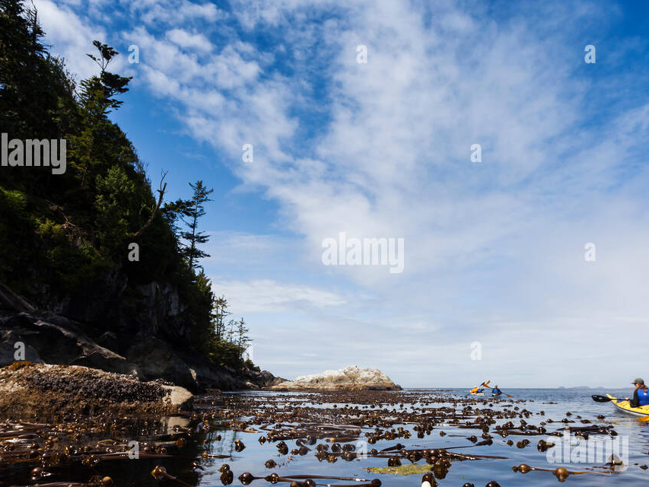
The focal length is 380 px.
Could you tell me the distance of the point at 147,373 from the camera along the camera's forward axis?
3283 cm

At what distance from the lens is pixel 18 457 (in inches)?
331

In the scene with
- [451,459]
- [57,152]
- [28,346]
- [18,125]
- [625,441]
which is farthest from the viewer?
[57,152]

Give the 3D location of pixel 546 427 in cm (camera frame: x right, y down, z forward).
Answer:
(1115, 913, 1702)

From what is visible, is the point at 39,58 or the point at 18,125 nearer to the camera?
the point at 18,125

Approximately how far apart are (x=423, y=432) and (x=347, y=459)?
6.09 meters

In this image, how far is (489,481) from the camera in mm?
7194

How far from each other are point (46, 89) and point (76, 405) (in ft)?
120

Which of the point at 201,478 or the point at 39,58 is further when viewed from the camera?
the point at 39,58

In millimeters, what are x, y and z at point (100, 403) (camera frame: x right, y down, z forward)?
(-8236, 6073, 14660)

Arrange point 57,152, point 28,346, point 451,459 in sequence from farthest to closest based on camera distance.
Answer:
point 57,152, point 28,346, point 451,459

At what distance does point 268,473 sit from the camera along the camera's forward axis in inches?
311

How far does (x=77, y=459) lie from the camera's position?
27.4ft

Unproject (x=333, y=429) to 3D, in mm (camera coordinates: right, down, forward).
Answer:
(476, 7672, 14953)

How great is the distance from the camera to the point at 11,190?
104 ft

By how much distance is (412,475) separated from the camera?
7683 millimetres

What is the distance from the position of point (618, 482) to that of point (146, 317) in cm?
4249

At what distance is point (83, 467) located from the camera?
779 centimetres

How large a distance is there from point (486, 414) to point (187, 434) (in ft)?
61.1

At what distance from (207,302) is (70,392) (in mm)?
50516

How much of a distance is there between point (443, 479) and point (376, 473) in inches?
57.9

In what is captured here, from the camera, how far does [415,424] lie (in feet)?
56.3
